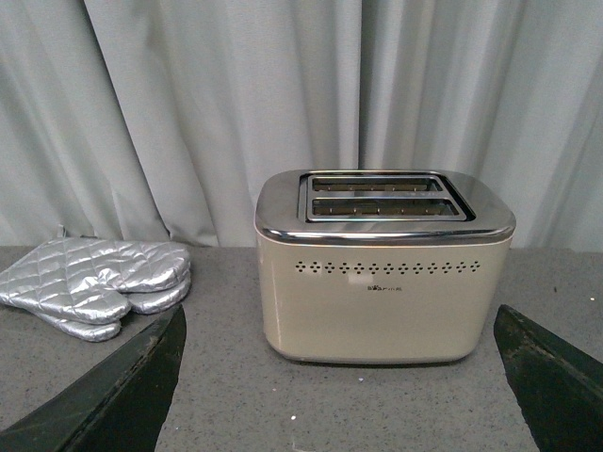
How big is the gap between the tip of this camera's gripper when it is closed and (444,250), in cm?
25.8

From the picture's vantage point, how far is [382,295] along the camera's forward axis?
14.04 inches

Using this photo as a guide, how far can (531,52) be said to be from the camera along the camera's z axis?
512mm

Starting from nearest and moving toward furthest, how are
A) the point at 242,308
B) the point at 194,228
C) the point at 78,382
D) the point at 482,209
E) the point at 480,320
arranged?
the point at 78,382
the point at 482,209
the point at 480,320
the point at 242,308
the point at 194,228

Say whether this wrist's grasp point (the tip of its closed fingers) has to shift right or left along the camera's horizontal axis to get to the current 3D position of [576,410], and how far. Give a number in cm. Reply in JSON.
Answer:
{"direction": "right", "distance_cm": 4.7}

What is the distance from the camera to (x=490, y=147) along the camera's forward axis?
0.601 m

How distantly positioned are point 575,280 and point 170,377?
2.103 ft

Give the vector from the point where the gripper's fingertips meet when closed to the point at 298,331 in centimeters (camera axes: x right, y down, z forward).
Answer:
(-1.2, 8.4, 29.3)

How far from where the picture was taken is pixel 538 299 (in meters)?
0.518

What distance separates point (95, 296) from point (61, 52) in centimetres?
31.0

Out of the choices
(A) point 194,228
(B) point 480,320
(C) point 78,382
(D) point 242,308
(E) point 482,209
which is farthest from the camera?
(A) point 194,228

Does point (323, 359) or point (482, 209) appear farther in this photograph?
point (323, 359)

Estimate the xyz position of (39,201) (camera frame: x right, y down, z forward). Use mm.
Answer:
(-422, -46, 596)

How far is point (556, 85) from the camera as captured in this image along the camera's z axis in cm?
50.1

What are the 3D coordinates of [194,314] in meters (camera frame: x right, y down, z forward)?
(-0.143, 0.112, 0.497)

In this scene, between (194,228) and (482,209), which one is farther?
(194,228)

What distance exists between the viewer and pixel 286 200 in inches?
15.13

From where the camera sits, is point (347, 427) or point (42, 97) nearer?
point (347, 427)

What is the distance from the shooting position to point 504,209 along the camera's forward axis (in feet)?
1.179

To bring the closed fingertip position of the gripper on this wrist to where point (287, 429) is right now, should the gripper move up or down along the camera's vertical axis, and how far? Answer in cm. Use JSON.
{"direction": "down", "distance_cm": 17.1}

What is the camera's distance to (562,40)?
48.0cm

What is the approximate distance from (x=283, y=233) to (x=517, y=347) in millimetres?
254

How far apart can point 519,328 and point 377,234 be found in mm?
235

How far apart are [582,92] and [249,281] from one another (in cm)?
51.9

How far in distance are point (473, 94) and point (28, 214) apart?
70.7 cm

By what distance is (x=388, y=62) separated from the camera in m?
0.491

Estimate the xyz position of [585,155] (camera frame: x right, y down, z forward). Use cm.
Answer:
(44.9, -11.8, 58.8)
